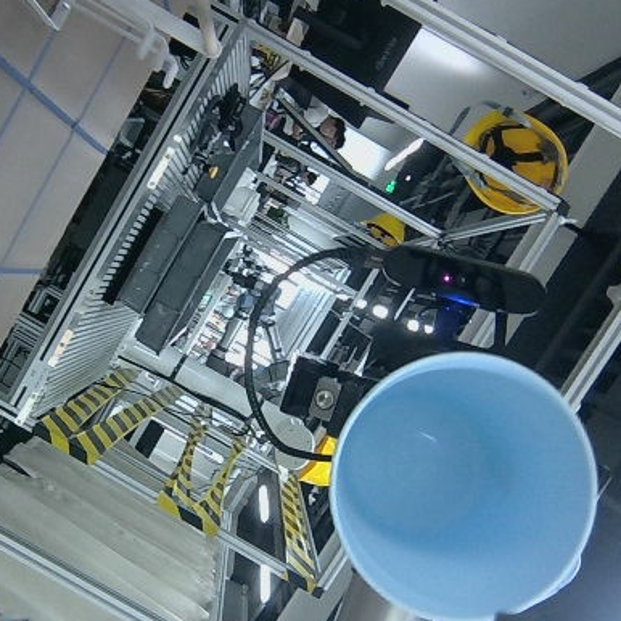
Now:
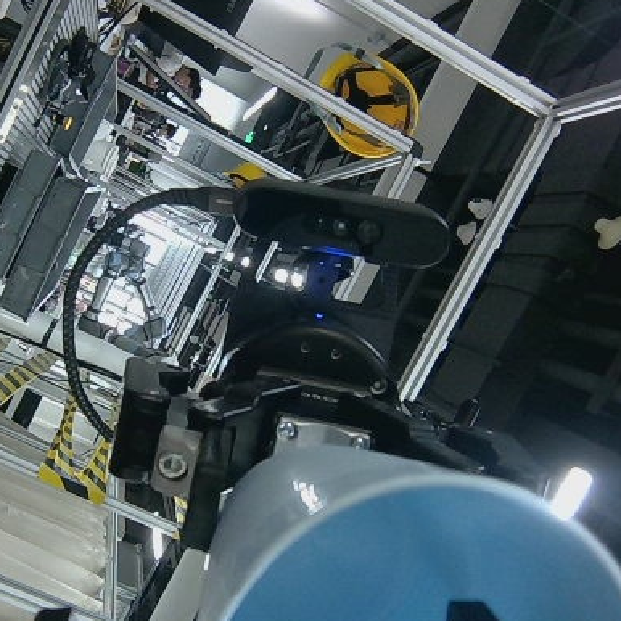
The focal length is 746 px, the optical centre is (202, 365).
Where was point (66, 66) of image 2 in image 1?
[217, 120]
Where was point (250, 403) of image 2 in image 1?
moved
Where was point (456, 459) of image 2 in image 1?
moved
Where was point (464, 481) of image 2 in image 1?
moved
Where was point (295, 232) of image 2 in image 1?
moved
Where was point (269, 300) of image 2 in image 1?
moved
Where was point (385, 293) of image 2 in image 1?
moved
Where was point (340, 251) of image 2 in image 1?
moved
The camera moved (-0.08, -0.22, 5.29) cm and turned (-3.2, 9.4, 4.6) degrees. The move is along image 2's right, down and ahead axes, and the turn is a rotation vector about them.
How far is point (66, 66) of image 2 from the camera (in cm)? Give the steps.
Match in image 1: (217, 120)
Lens distortion: small
With the camera's turn undone = (217, 120) rotated by (3.2, -9.4, -4.6) degrees = (71, 74)
Shift in y = 74 − 66 = 8 px, too small to triangulate
Depth by eye ≈ 208.4 cm
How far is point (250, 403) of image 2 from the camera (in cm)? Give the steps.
Match in image 1: it moved, so can't triangulate
Depth by eye ≈ 22.6 cm
